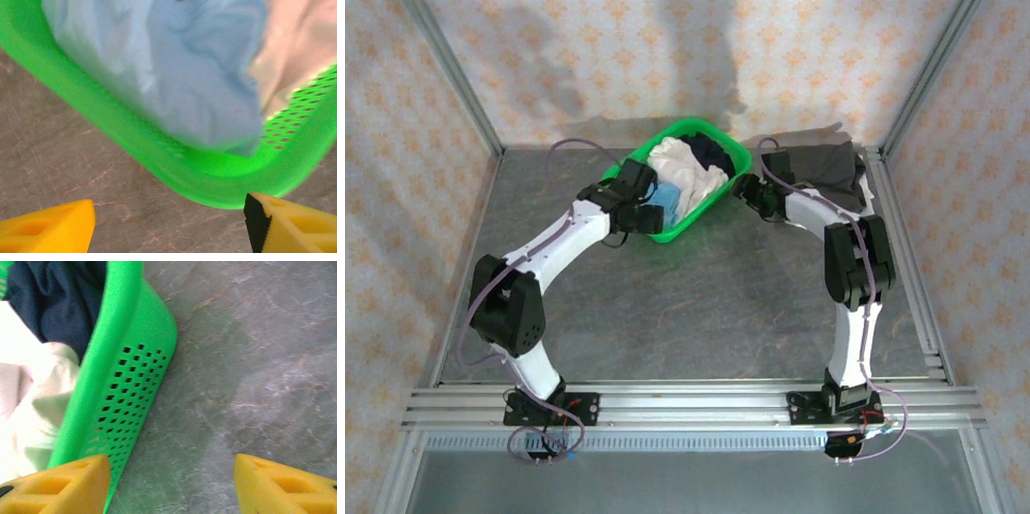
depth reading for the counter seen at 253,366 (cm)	14.2
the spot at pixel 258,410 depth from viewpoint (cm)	13.8
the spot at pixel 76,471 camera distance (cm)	7.3
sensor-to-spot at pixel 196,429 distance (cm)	16.3
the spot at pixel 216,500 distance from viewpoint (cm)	15.1
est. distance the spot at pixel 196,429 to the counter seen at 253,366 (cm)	6.4
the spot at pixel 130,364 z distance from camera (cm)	12.3
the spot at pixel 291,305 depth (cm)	13.0
